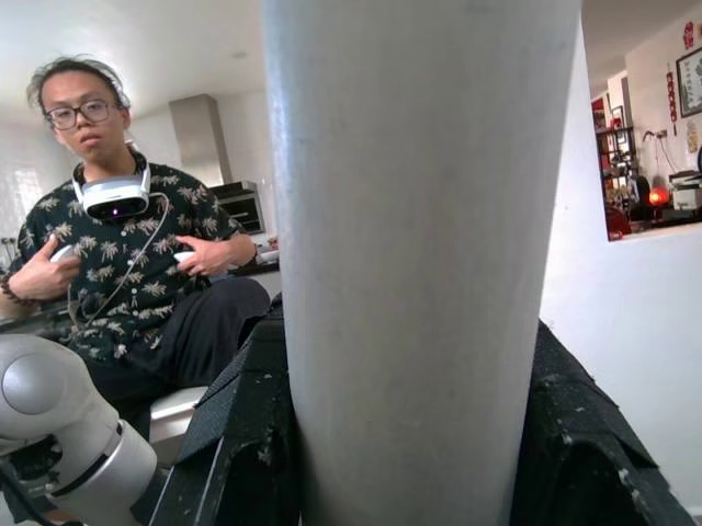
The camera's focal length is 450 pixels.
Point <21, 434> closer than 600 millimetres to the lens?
yes
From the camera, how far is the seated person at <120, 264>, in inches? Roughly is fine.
roughly 44 inches
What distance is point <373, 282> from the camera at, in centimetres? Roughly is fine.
roughly 5 centimetres
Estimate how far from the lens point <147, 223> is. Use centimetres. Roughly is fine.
roughly 117 centimetres
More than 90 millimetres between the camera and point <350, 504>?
no
